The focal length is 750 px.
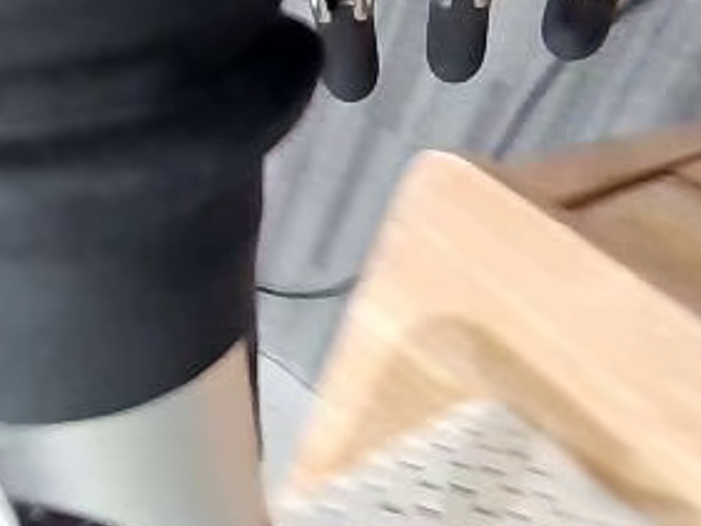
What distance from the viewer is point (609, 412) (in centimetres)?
26.3

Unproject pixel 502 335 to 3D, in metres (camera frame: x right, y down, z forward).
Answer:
(0.057, 0.026, 0.284)

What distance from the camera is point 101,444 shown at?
0.065 metres

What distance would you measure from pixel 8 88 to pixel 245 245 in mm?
23

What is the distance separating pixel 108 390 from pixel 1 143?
0.022 meters

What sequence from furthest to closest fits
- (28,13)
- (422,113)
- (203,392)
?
(422,113) > (203,392) > (28,13)

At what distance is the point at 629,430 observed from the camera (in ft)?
0.852

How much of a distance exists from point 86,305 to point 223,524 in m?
0.030

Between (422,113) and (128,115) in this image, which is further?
(422,113)

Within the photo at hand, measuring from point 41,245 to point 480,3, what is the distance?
143 millimetres

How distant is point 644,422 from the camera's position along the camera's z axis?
255 millimetres

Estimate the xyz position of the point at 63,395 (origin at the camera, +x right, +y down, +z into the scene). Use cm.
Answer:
(-2.2, 1.0, 6.2)

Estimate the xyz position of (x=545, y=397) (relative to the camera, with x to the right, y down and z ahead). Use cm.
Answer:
(7.1, 4.8, 27.8)

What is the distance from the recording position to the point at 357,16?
163 mm

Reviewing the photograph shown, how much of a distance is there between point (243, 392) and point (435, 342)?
0.776 feet

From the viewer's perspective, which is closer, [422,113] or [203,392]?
[203,392]

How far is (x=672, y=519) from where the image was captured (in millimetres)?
257

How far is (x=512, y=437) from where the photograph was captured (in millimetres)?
272

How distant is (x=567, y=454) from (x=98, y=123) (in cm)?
25.5

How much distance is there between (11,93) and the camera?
4.7 centimetres

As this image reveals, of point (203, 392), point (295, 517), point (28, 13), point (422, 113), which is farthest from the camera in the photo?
point (422, 113)

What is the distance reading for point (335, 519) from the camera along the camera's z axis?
220 millimetres

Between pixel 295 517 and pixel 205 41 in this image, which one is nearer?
pixel 205 41
